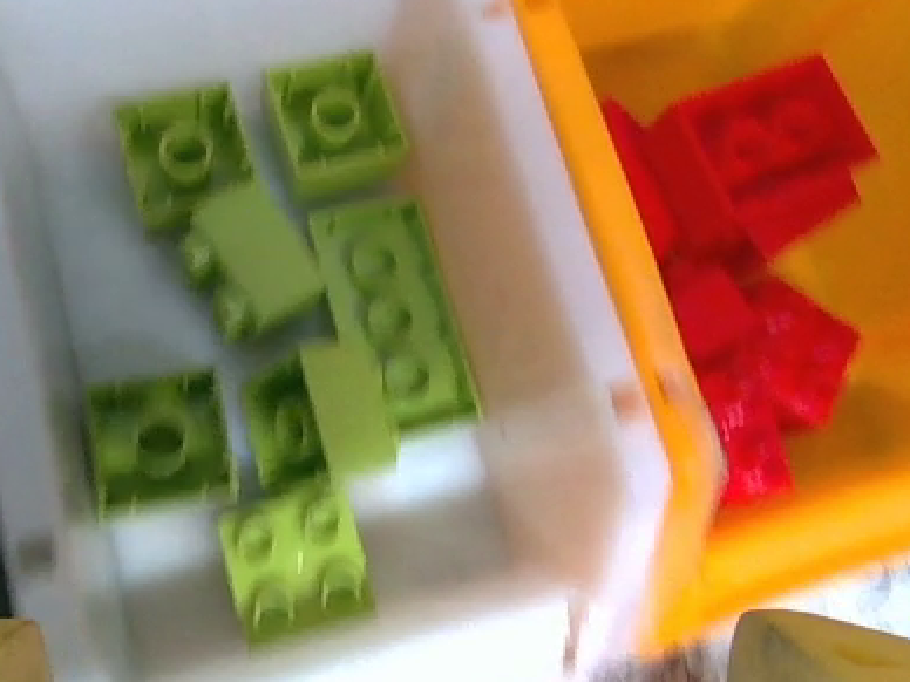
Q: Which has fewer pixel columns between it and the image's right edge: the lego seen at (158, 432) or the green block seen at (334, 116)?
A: the green block
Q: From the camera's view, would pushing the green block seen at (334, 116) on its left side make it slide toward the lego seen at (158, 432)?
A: no
